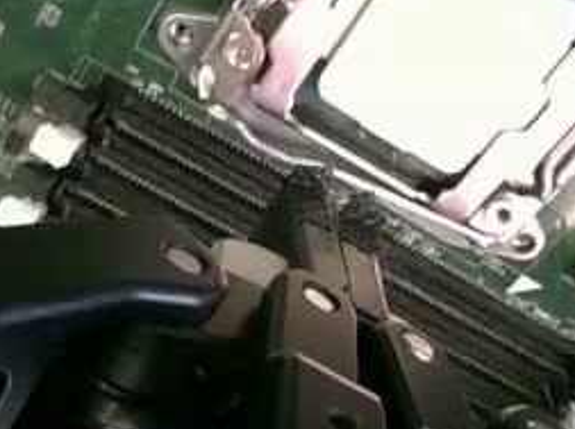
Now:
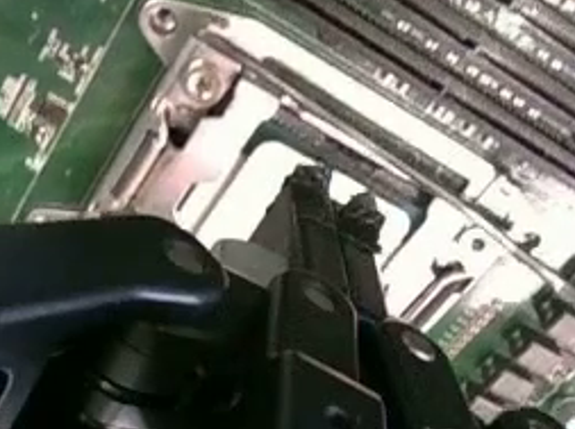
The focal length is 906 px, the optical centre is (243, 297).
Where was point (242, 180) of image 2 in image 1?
out of view
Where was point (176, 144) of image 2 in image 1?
out of view
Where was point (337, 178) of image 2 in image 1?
out of view
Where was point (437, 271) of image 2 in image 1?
out of view
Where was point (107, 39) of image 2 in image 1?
out of view
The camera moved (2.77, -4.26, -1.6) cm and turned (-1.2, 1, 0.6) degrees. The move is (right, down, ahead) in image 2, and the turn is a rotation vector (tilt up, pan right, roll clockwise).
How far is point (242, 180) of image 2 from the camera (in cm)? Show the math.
In image 1: out of view, so can't triangulate
Depth ≈ 18.7 cm
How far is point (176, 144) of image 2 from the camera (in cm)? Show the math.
In image 1: out of view, so can't triangulate
Depth ≈ 18.7 cm
